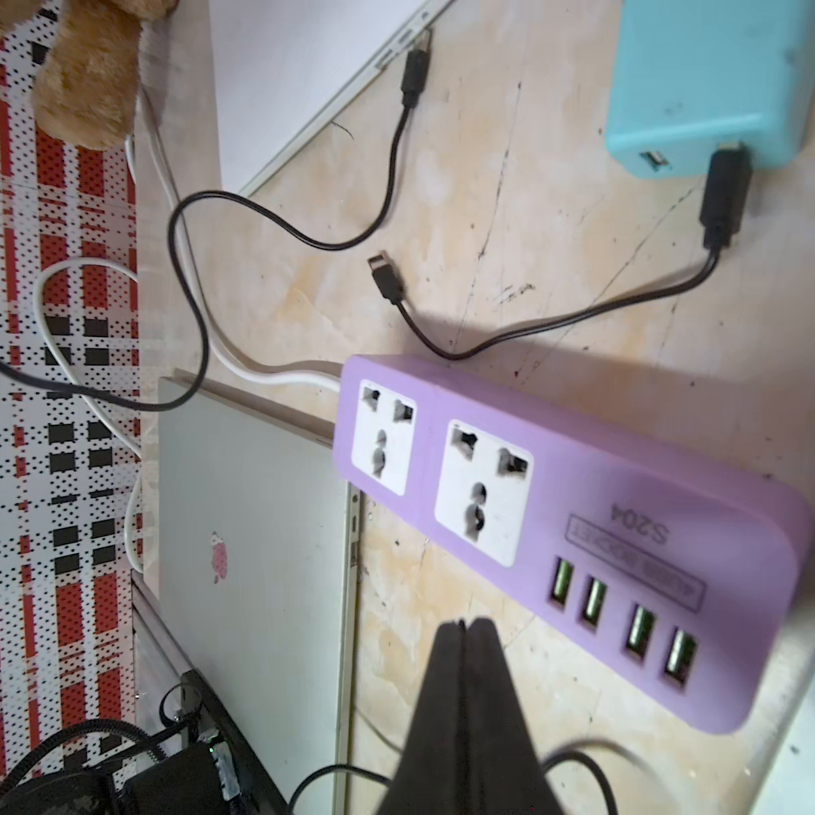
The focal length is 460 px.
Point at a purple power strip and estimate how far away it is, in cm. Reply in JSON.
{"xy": [627, 513], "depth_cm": 10.9}
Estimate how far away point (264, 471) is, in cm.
27.9
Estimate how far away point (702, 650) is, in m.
0.099
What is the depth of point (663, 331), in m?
0.131
